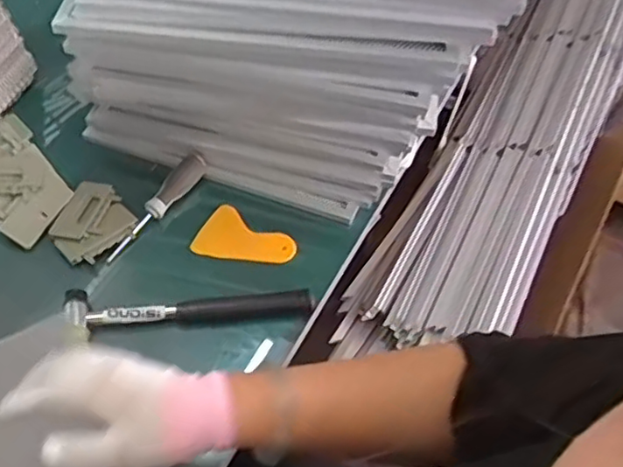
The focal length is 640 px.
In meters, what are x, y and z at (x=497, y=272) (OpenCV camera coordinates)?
(0.285, 0.065, 1.080)

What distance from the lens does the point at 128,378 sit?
42.7cm

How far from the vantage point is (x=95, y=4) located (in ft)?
1.755

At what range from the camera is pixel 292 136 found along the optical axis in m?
0.668

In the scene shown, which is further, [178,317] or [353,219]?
[353,219]

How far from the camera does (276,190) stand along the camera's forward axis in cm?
72.9

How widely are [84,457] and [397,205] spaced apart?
743 millimetres

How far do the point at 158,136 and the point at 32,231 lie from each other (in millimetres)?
178

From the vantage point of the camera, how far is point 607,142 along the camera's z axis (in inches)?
48.15

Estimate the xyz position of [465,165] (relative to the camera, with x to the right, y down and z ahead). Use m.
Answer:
(0.212, -0.094, 0.982)

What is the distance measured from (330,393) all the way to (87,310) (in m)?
0.277

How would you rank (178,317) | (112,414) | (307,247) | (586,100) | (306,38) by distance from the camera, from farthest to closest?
1. (586,100)
2. (307,247)
3. (178,317)
4. (306,38)
5. (112,414)

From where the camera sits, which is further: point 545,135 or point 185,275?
point 545,135

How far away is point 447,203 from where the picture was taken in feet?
3.314

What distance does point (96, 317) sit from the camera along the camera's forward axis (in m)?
0.592

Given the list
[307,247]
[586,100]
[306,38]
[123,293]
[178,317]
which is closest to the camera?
[306,38]

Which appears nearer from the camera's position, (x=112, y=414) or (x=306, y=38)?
(x=112, y=414)

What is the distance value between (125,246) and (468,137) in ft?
1.797

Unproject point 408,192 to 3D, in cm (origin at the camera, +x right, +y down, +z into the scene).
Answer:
(14.4, -6.1, 106.1)

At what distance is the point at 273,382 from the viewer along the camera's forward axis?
18.45 inches

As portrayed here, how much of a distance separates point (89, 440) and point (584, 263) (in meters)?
0.948

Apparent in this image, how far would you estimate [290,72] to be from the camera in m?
0.583

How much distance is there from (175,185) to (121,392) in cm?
36.2
